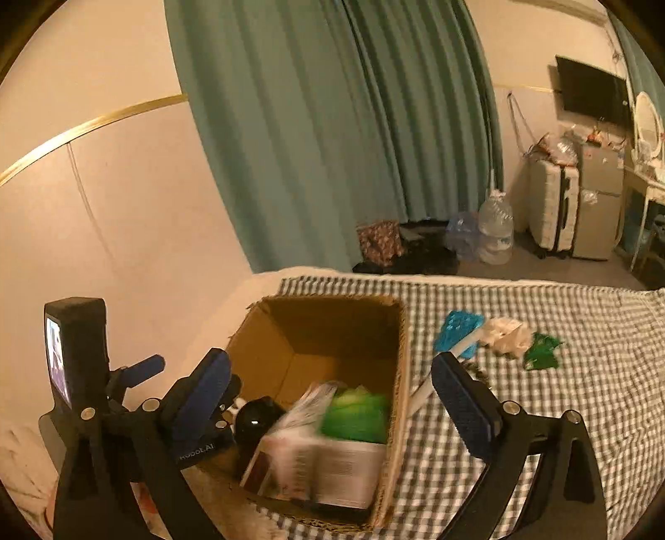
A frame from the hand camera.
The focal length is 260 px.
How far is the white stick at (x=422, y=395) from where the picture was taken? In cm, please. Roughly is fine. Around 33 cm.
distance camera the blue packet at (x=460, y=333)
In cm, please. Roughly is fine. Around 39 cm.
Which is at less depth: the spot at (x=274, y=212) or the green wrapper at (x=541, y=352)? The green wrapper at (x=541, y=352).
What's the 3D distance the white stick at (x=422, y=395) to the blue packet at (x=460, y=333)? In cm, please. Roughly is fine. Around 13 cm.
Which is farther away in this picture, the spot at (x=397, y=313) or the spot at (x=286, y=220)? The spot at (x=286, y=220).
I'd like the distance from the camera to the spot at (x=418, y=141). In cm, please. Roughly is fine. Around 171 cm.
